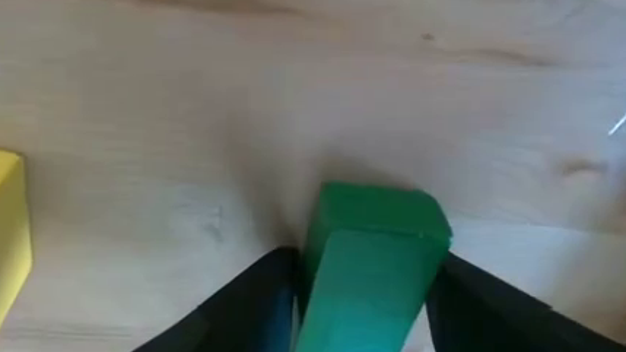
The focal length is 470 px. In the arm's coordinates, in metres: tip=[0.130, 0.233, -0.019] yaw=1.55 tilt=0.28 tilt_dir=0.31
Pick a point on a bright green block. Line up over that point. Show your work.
Bright green block: at (366, 289)
Going straight down, the gripper lands at: (361, 260)
Error right in the image ≈ -0.002 m
Error up in the image ≈ 0.006 m, after correcting for the viewing angle (in raw pixels, the point is below the landing spot)
Image right, in the arm's axes = (cos(yaw), sin(yaw)) = (cos(1.55), sin(1.55)) = (0.021, 1.000)
Image up, in the arm's axes = (-sin(yaw), cos(yaw)) = (-1.000, 0.021)
Move = error right · image right + error up · image up = -0.002 · (0.021, 1.000) + 0.006 · (-1.000, 0.021) = (-0.006, -0.002) m
Target = tip + move = (0.130, 0.233) + (-0.006, -0.002) = (0.124, 0.231) m
Length of the move = √((-0.006)² + (-0.002)²) = 0.006 m
Lined up already (within 0.02 m)? 0.006 < 0.02, so yes
